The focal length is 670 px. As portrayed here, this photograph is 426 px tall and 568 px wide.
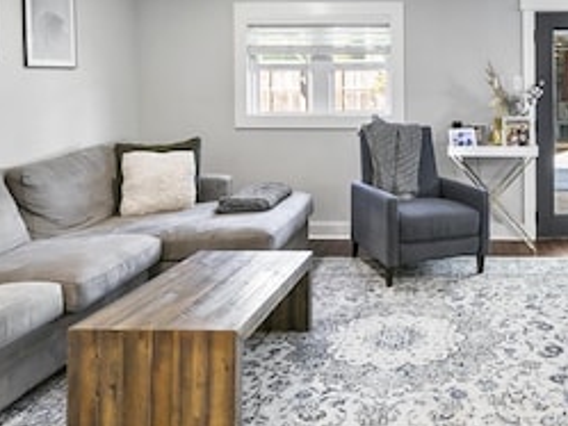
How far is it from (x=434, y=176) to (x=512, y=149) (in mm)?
655

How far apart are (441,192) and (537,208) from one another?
113cm

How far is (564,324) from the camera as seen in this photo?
11.2ft

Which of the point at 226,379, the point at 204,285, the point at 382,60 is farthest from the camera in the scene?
the point at 382,60

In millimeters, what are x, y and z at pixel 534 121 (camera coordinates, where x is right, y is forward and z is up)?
(2085, 5283, 745)

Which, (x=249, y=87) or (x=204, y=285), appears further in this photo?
(x=249, y=87)

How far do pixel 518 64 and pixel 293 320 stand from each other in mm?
3069

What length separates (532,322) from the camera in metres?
3.48

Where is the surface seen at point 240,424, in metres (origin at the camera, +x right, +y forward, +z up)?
(-0.12, 2.62, -0.74)

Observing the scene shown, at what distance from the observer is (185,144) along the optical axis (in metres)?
5.20

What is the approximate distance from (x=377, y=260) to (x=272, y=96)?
189 cm

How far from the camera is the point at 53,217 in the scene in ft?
14.3

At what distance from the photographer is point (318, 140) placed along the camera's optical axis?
580cm

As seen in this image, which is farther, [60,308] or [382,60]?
[382,60]

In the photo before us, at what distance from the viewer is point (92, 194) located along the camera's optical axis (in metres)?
4.76

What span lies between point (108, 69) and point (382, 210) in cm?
262

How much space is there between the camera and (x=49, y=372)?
10.6 ft

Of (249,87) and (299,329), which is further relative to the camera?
(249,87)

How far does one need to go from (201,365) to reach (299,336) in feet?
3.63

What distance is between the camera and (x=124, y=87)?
5.89 m

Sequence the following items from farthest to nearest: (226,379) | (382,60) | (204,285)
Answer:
(382,60) > (204,285) > (226,379)

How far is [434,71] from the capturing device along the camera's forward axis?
17.9ft

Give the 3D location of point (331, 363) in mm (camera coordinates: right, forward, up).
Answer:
(241, 3189, -665)
